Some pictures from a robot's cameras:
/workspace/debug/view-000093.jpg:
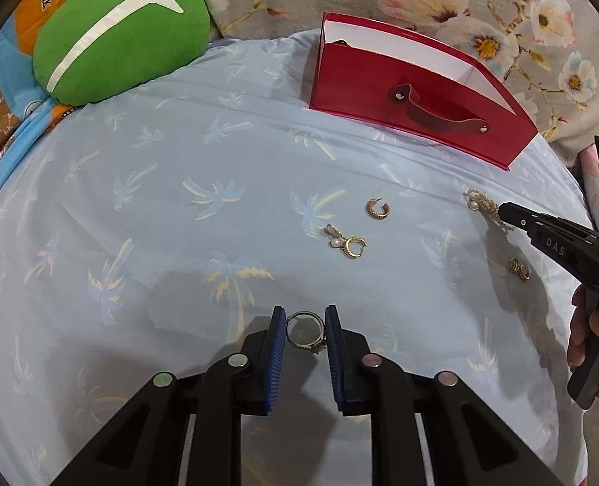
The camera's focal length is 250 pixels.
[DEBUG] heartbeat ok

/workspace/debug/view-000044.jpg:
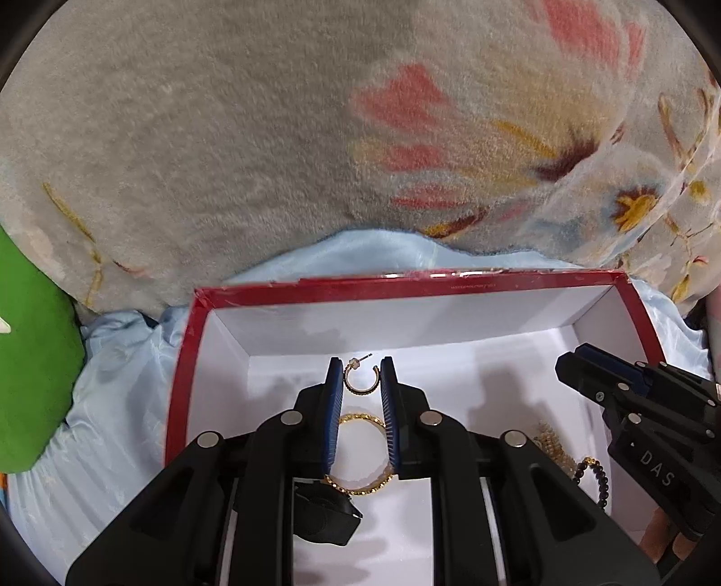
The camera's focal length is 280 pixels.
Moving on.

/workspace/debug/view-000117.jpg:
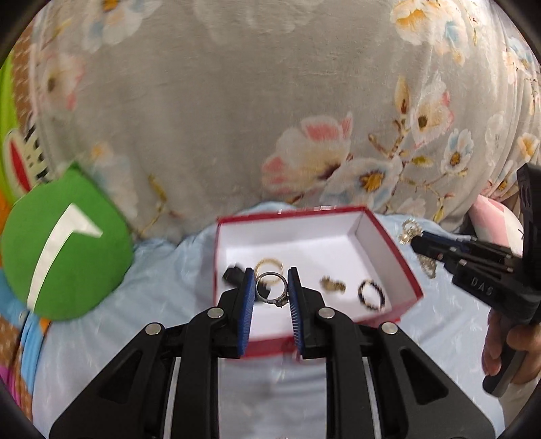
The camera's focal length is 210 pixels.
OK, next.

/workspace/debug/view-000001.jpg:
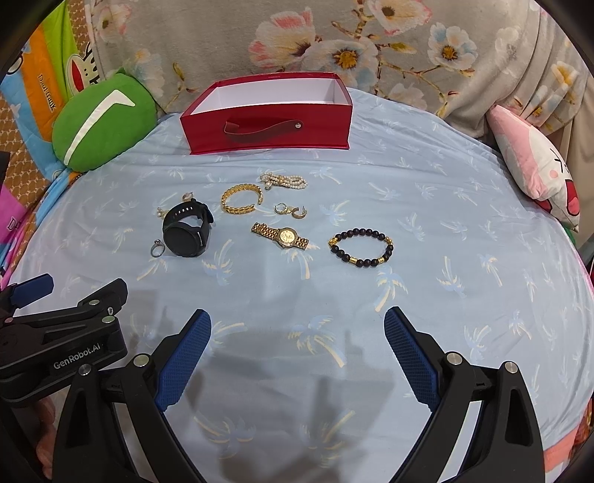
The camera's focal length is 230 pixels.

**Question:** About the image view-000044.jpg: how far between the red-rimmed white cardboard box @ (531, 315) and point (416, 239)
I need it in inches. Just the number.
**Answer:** 4.5

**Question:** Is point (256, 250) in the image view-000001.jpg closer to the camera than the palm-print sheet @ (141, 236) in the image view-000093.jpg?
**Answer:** No.

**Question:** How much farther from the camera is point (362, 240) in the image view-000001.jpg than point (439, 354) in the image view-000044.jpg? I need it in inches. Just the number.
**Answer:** 2.0

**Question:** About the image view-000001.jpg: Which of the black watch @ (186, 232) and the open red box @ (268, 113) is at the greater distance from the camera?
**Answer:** open red box

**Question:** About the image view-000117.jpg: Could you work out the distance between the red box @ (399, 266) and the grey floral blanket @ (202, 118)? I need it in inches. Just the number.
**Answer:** 17.1

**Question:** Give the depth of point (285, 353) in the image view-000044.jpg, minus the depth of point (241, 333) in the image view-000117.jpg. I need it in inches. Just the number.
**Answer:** 5.3

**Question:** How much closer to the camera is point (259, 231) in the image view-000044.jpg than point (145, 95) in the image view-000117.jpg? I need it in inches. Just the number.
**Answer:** 2.6

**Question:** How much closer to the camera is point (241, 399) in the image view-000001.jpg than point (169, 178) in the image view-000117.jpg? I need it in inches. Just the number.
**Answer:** 8.4

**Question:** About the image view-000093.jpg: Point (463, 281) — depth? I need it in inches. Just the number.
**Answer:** 6.4

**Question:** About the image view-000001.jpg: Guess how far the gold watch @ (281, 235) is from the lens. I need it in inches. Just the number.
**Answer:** 10.0

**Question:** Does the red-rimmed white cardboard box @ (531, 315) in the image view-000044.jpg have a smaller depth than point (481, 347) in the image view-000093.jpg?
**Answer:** No.

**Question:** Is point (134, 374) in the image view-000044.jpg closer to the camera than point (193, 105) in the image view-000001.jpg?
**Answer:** Yes.

